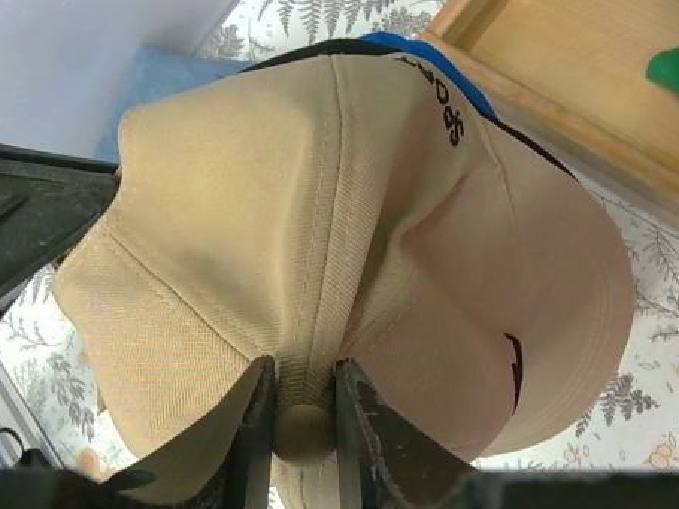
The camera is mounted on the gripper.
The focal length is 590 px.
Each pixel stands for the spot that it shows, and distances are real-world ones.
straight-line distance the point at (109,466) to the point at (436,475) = 0.542 m.
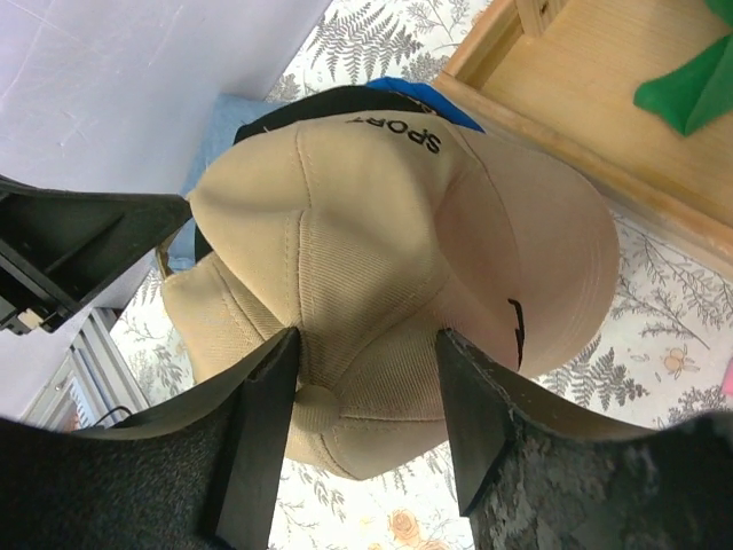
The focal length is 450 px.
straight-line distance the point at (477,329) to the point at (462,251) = 0.032 m.
